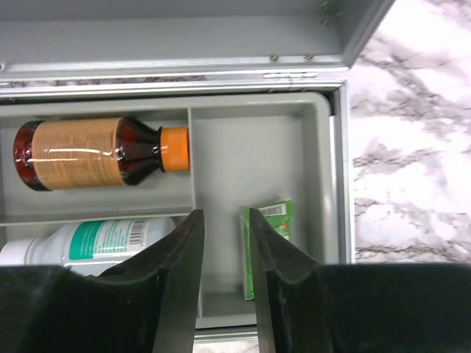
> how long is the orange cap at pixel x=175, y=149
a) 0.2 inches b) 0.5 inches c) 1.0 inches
c
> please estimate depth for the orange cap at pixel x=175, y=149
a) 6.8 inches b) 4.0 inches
a
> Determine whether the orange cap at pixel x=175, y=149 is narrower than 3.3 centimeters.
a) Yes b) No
a
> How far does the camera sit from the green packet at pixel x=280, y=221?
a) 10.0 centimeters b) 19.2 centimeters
b
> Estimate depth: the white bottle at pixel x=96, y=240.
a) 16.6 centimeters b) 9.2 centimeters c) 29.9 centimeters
a
